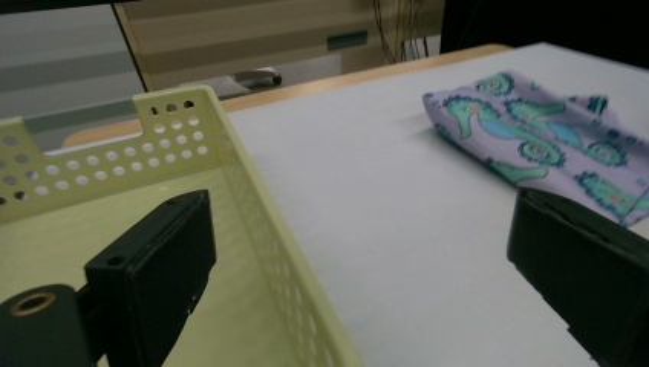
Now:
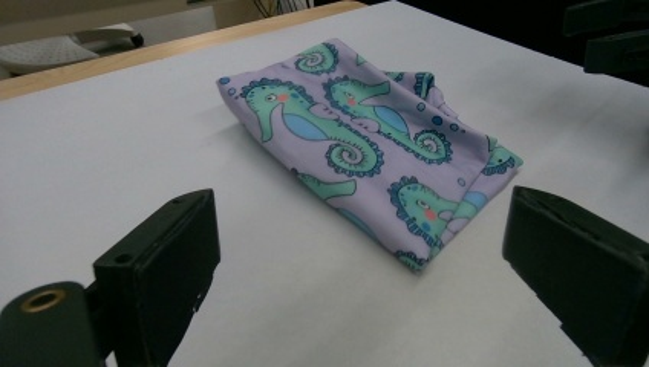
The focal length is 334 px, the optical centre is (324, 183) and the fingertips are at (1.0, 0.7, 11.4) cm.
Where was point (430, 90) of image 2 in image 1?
[604, 111]
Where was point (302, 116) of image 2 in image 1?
[494, 122]
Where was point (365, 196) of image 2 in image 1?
[555, 179]
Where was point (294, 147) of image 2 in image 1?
[490, 142]
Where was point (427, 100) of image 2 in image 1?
[601, 118]
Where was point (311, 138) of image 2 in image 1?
[504, 137]
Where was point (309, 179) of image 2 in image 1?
[503, 166]
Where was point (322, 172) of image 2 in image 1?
[516, 160]
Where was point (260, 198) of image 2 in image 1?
[458, 178]
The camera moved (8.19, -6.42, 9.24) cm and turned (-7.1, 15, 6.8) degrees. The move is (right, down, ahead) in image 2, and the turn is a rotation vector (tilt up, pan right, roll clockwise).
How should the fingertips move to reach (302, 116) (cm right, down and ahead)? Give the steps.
Same point in image 1: (494, 122)
Lens distortion: small
Without the rotation = (494, 122) rotated by (7.1, -15, -6.8) degrees = (389, 72)
Disparity in x = 389 - 302 = 87 px
Pixels from centre = 389 - 324 = 65 px
Depth = (focal length * move right - pixels from centre * move ahead) / disparity = (334 * 8.19 - 65 * 9.24) / 87 = (2735.46 - 600.6) / 87 = 2134.86 / 87 = 24.5 cm
Right of the camera = (x - centre x) * depth / focal length = (302 - 324) * 24.5 / 334 = -1.6 cm
Down from the camera = (y - centre y) * depth / focal length = (116 - 183) * 24.5 / 334 = -4.9 cm
Offset = (right, down, depth) - fingertips = (-1.6, -4.9, 24.5) - (1.0, 0.7, 11.4) = (-2.6, -5.6, 13.1) cm
Between the fingers? no
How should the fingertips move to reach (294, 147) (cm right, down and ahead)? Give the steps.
Same point in image 1: (490, 142)
Lens distortion: small
Without the rotation = (490, 142) rotated by (7.1, -15, -6.8) degrees = (386, 91)
Disparity in x = 386 - 294 = 92 px
Pixels from centre = 386 - 324 = 62 px
Depth = (focal length * move right - pixels from centre * move ahead) / disparity = (334 * 8.19 - 62 * 9.24) / 92 = (2735.46 - 572.88) / 92 = 2162.58 / 92 = 23.5 cm
Right of the camera = (x - centre x) * depth / focal length = (294 - 324) * 23.5 / 334 = -2.1 cm
Down from the camera = (y - centre y) * depth / focal length = (147 - 183) * 23.5 / 334 = -2.5 cm
Offset = (right, down, depth) - fingertips = (-2.1, -2.5, 23.5) - (1.0, 0.7, 11.4) = (-3.1, -3.2, 12.1) cm
Between the fingers? no
